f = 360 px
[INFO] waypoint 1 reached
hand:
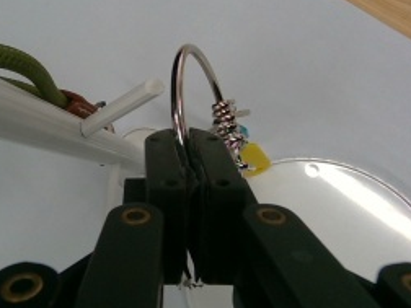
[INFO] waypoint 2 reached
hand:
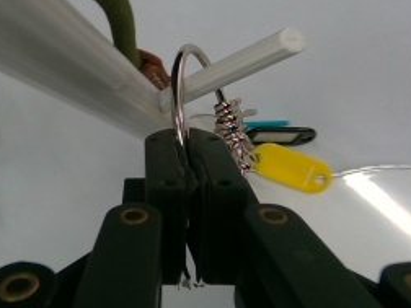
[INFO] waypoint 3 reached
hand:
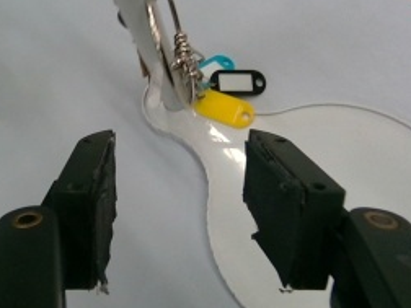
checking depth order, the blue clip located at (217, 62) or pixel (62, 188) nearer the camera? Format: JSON {"value": "pixel (62, 188)"}
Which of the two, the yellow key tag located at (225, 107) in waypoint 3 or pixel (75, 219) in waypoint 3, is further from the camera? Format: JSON {"value": "yellow key tag located at (225, 107) in waypoint 3"}
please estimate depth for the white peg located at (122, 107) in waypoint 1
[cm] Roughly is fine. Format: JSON {"value_cm": 13}
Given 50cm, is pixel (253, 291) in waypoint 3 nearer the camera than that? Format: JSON {"value": true}
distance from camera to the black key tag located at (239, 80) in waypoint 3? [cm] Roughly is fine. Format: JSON {"value_cm": 30}
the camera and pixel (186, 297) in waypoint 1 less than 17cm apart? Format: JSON {"value": false}
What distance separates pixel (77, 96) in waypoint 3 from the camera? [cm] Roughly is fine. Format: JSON {"value_cm": 32}
